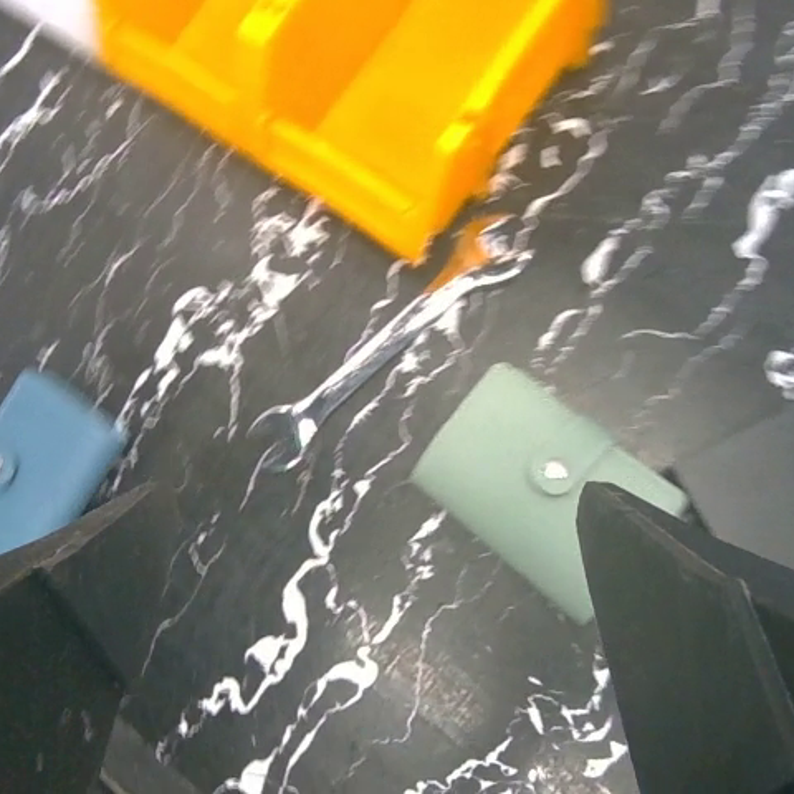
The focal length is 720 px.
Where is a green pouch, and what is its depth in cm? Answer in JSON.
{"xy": [513, 455], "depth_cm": 32.6}
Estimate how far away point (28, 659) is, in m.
0.087
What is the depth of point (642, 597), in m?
0.112
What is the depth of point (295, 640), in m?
0.365
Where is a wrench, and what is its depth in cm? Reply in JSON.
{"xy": [483, 265], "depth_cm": 37.7}
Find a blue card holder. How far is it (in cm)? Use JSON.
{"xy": [45, 450], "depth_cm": 39.0}
